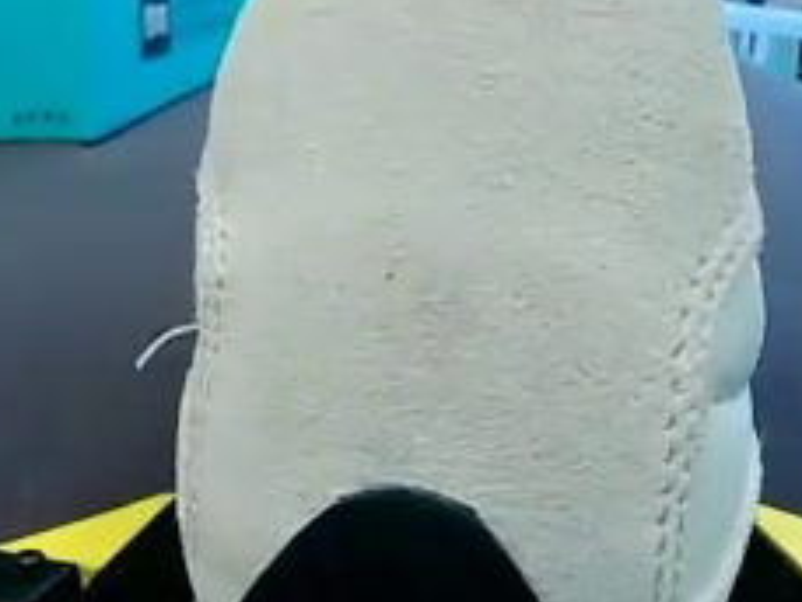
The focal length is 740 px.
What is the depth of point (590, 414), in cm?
6.1
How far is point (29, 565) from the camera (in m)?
0.068
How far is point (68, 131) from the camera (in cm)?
44.0
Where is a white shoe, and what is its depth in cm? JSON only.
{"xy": [478, 239], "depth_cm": 6.3}
